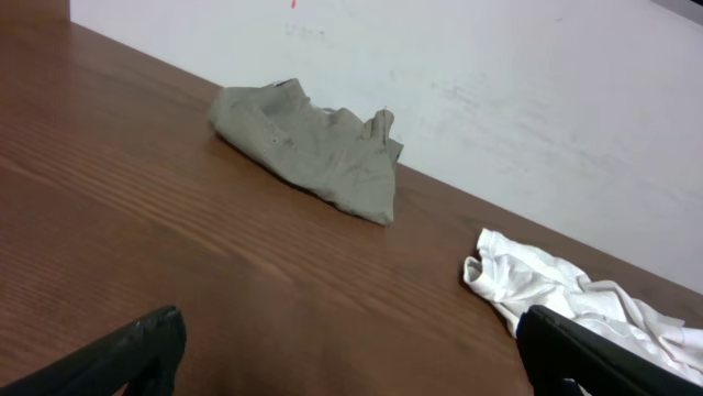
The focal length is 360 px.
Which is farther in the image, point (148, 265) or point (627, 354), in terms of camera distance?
point (148, 265)

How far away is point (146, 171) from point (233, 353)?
0.227 m

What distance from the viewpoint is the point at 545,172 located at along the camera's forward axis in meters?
0.602

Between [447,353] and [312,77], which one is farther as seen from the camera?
[312,77]

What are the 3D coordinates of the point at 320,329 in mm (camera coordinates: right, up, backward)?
(-28, -108, -296)

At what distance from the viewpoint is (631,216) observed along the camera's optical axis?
61.8 cm

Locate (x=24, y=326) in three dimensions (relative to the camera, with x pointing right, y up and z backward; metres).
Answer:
(-0.203, -0.078, -0.218)

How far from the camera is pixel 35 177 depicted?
0.313 m

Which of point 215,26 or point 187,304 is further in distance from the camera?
point 215,26

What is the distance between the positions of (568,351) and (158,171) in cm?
40.2

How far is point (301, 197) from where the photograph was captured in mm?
438

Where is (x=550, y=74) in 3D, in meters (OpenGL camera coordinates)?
(0.295, 0.187, -0.530)

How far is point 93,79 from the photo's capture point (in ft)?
1.565

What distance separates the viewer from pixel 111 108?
438 millimetres

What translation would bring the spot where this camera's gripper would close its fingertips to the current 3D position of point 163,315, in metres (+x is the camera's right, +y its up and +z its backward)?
(-0.045, 0.006, 0.010)

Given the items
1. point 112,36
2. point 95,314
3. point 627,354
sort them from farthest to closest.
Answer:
point 112,36 > point 95,314 > point 627,354

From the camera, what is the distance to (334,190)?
1.428ft

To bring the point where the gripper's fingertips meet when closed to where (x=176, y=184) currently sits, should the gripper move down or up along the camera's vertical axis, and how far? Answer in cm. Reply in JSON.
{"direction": "up", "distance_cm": 4.9}

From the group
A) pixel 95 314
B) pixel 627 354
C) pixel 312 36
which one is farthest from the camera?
pixel 312 36

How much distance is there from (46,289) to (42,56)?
40.3 centimetres

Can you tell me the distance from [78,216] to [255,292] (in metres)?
0.161

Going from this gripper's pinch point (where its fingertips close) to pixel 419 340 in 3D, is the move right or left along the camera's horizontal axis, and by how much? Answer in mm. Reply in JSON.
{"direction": "right", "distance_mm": 60}

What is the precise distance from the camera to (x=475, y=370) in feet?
1.052

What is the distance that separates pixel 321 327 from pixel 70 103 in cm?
39.5

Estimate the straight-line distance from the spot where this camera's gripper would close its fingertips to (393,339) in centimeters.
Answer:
24.1

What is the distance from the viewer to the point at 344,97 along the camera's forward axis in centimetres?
59.2

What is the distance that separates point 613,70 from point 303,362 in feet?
1.891
